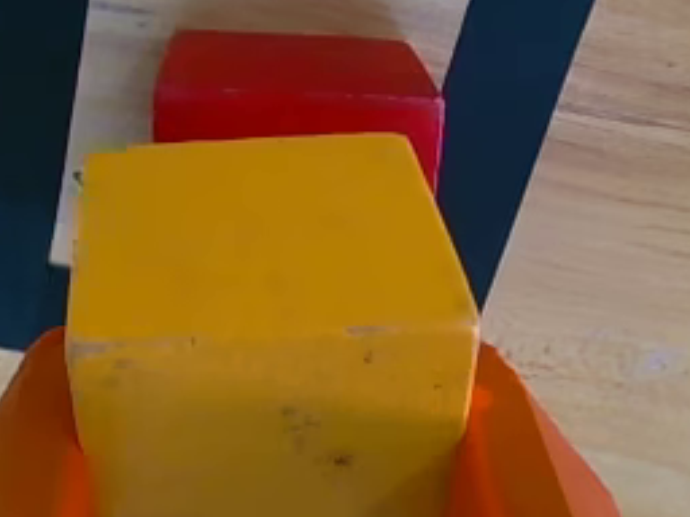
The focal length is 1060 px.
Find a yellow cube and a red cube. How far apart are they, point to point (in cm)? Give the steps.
Yellow cube: at (270, 294), depth ~ 11.4 cm
Red cube: at (227, 82), depth ~ 14.7 cm
Offset across the image ~ 3.0 cm
Depth offset = 14.7 - 11.4 = 3.3 cm
Straight-line distance = sqrt(offset across the image**2 + depth offset**2) = sqrt(3.0**2 + 3.3**2) = 4.5 cm
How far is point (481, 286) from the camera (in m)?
0.20
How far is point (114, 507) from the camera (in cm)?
12.3
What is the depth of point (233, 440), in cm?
11.7
